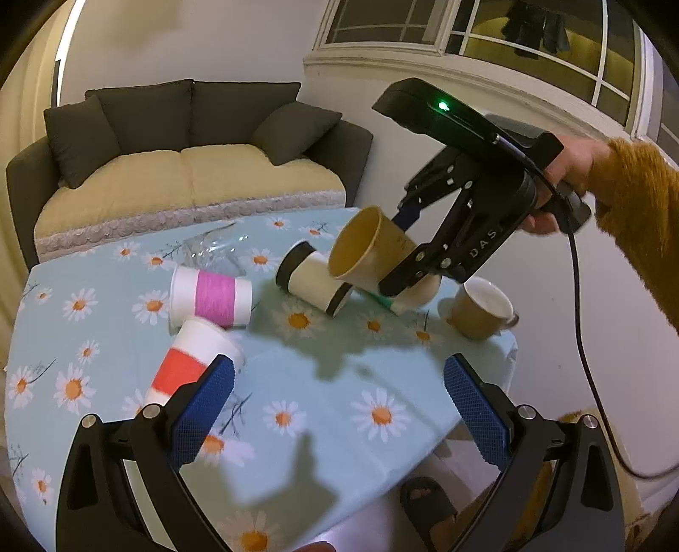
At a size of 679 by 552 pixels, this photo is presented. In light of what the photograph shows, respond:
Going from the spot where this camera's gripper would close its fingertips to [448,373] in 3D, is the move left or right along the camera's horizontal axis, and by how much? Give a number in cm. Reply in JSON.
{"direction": "right", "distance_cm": 4.9}

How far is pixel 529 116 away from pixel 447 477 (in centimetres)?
105.6

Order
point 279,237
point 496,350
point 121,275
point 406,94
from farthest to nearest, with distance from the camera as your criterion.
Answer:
point 279,237 > point 496,350 > point 121,275 > point 406,94

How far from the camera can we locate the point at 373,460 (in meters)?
0.215

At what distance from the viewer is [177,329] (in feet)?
0.880

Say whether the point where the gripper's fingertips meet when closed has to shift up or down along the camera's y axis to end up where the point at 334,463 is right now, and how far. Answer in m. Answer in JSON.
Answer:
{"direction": "down", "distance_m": 0.134}

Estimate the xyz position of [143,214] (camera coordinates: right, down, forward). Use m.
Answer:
(-0.570, -0.201, 0.578)

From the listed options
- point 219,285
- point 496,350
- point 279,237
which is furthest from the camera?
point 279,237

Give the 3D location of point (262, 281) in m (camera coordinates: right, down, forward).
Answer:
(-0.117, -0.005, 0.378)

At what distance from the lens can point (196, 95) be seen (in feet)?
2.712

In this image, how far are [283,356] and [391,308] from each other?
0.176 meters

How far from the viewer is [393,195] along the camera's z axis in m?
0.954

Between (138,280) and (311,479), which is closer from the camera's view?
(311,479)

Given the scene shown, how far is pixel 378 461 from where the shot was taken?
214 millimetres

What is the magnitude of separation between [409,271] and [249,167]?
85.8cm

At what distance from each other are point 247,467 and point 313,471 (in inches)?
2.37

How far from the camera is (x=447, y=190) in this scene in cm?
20.2

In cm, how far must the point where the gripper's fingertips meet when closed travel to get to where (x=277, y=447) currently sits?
15.0

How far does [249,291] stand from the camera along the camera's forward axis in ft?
0.923

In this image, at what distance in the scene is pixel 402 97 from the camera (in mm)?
108

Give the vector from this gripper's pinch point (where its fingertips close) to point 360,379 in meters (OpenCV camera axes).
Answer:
(0.023, 0.075, 0.160)

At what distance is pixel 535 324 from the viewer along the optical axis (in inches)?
24.46

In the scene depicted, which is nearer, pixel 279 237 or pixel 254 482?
pixel 254 482

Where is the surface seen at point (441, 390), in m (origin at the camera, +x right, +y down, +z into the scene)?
(0.129, 0.136, 0.299)

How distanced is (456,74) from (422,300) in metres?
0.826

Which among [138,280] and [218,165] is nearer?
[138,280]

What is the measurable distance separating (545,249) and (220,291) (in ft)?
2.505
